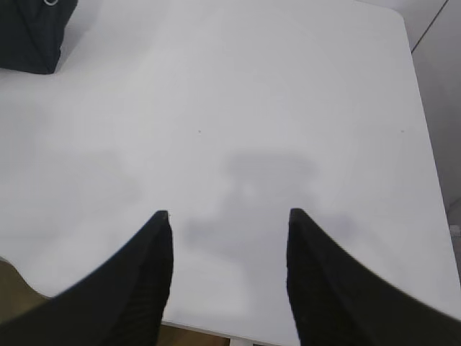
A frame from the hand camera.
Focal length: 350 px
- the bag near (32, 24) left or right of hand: Left.
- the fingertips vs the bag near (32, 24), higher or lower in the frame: Lower.
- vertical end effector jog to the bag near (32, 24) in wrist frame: Up by 4.7 cm.
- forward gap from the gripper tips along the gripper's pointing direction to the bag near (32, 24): 32.2 cm.
